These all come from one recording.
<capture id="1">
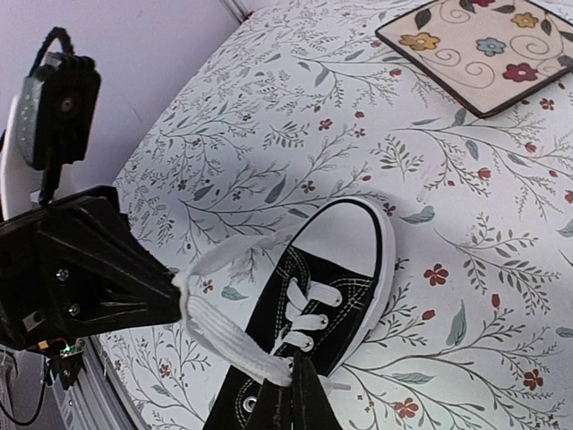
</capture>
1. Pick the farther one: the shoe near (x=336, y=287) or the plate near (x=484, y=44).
plate
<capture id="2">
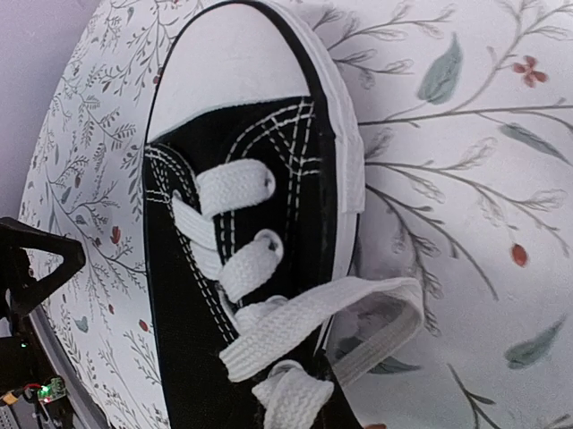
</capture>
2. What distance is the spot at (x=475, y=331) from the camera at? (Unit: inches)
3.3
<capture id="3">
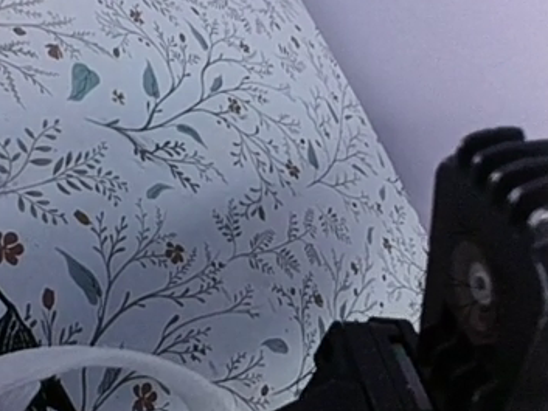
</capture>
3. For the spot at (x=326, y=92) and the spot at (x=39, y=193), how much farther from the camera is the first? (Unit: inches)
14.1
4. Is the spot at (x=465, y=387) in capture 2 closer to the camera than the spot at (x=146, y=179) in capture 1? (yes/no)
yes
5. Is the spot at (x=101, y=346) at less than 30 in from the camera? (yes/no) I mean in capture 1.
yes
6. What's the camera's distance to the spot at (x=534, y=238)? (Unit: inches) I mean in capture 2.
3.1
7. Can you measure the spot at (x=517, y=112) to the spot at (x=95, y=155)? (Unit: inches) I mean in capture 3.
21.6
